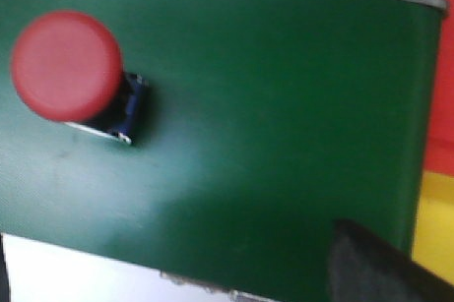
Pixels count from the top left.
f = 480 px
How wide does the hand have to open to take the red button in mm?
34mm
